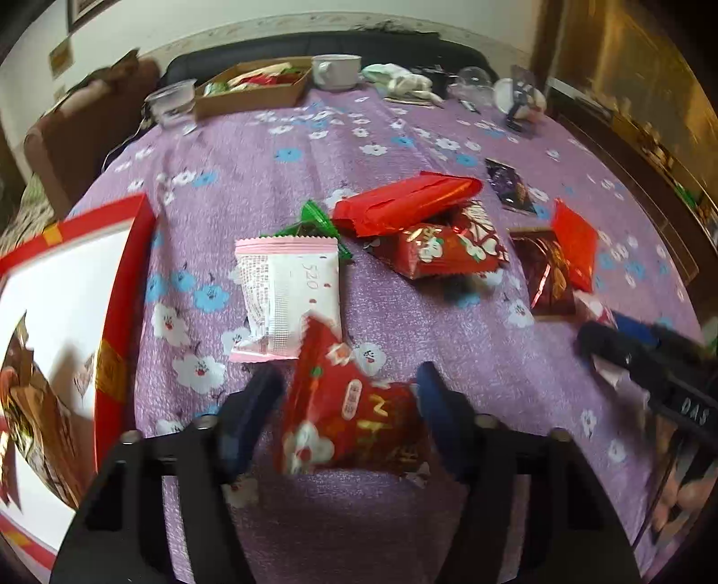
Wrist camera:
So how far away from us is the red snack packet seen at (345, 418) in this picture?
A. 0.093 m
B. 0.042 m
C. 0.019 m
A. 0.093 m
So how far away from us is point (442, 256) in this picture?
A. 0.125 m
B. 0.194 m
A. 0.125 m
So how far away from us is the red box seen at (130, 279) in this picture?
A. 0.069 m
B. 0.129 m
B. 0.129 m
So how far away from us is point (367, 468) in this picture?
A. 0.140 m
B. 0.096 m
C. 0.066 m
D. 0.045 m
B. 0.096 m
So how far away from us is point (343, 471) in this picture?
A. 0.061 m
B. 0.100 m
B. 0.100 m
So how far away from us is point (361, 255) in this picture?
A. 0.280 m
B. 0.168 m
B. 0.168 m
